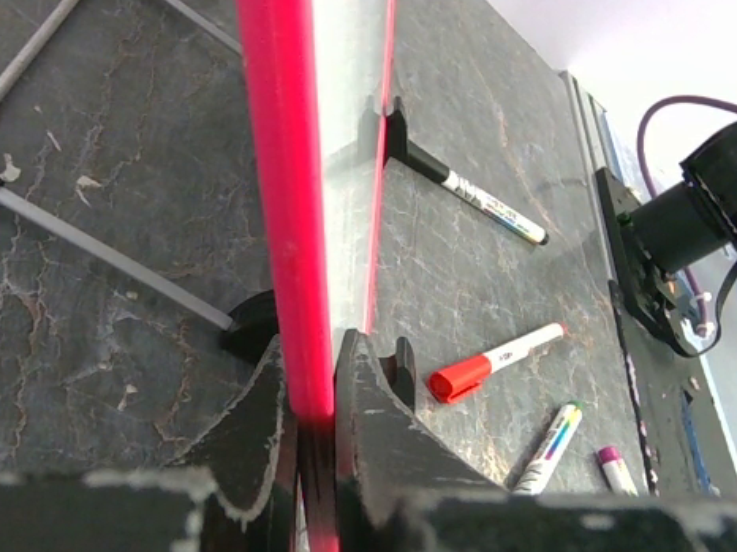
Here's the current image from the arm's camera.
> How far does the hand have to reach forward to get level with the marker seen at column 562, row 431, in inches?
Roughly 2.5 inches
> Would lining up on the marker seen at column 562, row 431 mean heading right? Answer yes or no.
Yes
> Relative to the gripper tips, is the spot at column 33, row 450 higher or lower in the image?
Lower
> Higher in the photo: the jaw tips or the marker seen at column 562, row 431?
The jaw tips
